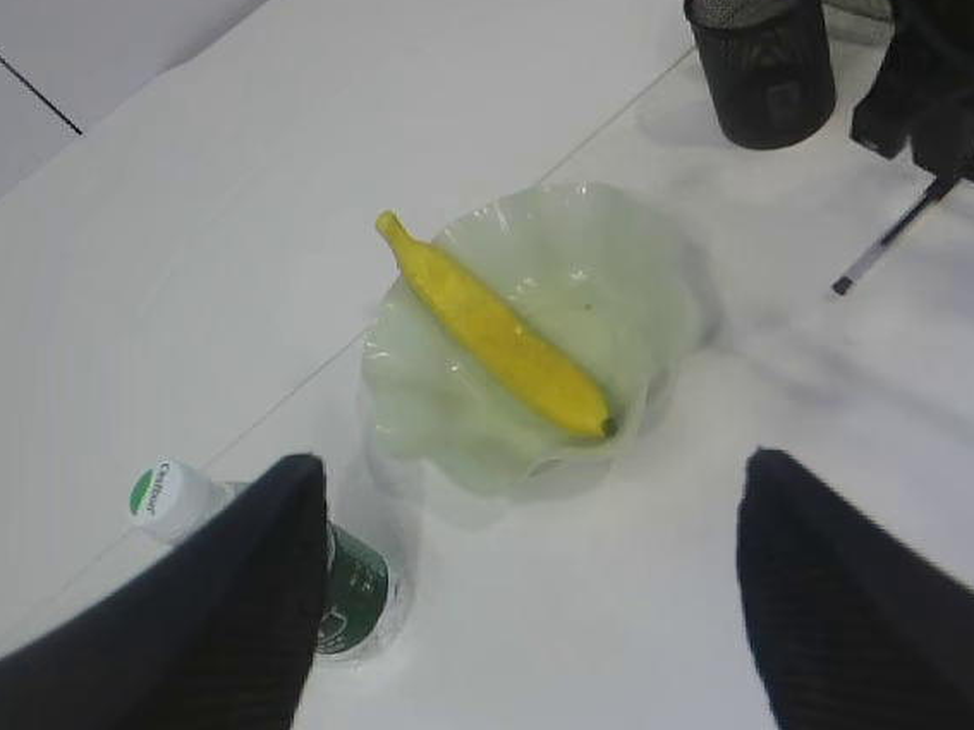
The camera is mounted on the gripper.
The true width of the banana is 1.5 in.
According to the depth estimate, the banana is 20.4 in from the camera.
